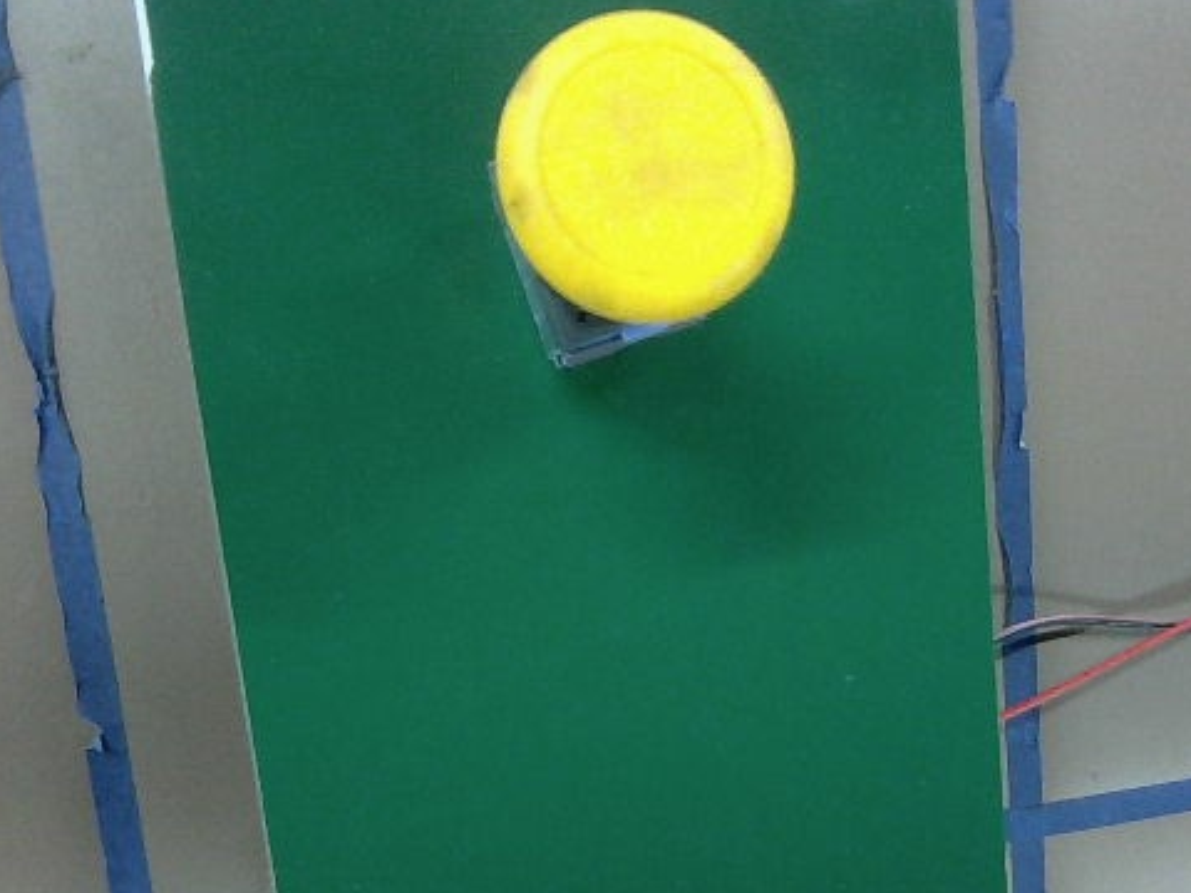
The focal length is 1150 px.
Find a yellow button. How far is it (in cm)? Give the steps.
Position in the image: (643, 137)
Edge pixels: (497, 166), (792, 166)
Apparent size = 792 − 497 = 295 px
Actual size ≈ 3.8 cm
Depth = focal length × actual size ÷ apparent size = 1150 × 3.8 ÷ 295 = 14.8 cm
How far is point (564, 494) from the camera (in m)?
0.222
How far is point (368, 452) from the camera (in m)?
0.214
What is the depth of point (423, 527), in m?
0.218
